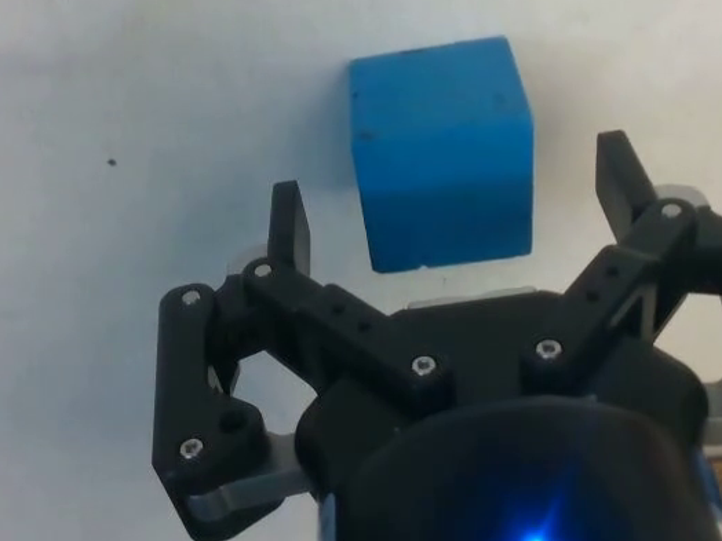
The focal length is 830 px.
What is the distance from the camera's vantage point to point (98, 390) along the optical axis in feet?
1.190

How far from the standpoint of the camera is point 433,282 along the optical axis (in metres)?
0.327

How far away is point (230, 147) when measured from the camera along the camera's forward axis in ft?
0.943

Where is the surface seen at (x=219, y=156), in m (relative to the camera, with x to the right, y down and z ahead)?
(-0.049, -0.039, 0.289)

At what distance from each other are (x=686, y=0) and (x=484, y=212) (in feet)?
0.296

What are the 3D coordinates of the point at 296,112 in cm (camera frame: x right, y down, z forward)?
(-2.1, -5.3, 27.9)

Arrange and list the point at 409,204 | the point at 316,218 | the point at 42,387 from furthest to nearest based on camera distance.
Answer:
the point at 42,387 > the point at 316,218 > the point at 409,204

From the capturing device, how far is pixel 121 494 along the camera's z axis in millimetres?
411

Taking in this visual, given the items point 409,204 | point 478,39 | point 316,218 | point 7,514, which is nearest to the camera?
point 409,204

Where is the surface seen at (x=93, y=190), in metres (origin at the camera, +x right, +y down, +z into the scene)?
(-0.095, -0.028, 0.297)

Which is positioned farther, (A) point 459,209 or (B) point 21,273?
(B) point 21,273

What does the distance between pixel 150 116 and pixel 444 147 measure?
0.346 ft

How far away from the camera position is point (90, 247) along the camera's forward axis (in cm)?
31.3

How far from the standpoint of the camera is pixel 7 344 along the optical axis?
34.5 cm

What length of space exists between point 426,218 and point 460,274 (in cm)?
8.3

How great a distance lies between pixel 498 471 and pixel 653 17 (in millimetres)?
196

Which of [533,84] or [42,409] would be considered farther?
[42,409]

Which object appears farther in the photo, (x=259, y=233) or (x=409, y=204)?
(x=259, y=233)

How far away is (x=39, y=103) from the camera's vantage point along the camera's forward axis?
27.6cm

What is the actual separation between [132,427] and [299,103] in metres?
0.182

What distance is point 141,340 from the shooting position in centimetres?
34.5

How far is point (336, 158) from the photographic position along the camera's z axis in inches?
11.46

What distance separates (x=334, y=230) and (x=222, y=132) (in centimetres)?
5.5
